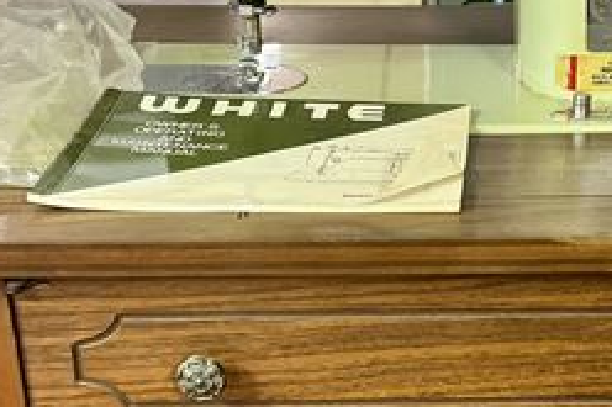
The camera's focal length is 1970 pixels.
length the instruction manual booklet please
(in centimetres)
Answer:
~22.9 cm
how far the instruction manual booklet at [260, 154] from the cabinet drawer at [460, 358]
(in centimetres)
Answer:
~15.7 cm
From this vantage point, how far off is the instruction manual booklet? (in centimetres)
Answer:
~107.7 cm
